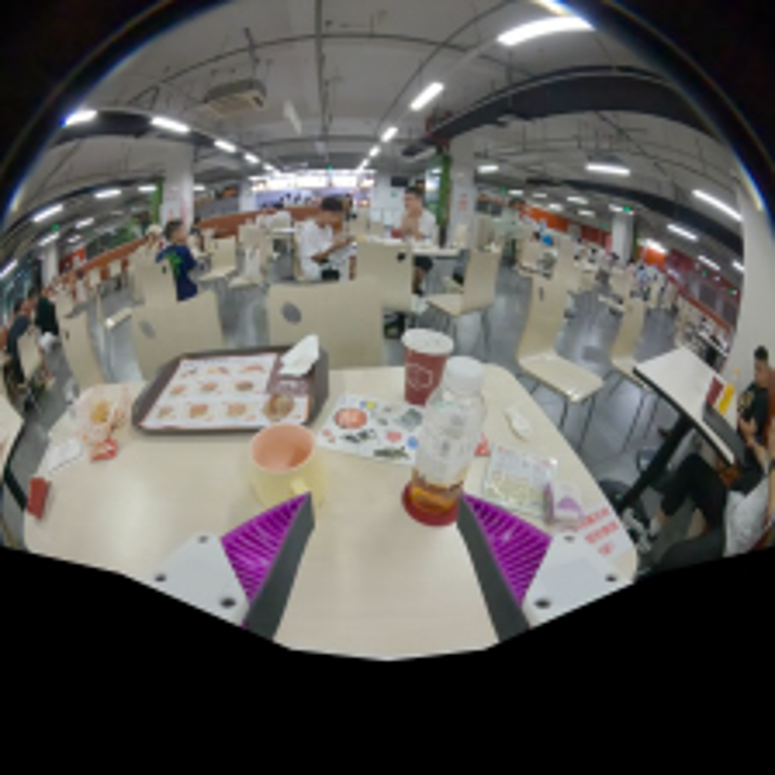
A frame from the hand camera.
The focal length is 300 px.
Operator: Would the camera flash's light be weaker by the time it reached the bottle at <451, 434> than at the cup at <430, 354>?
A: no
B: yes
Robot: A
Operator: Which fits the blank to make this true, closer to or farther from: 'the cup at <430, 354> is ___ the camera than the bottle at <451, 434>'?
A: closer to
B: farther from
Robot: B
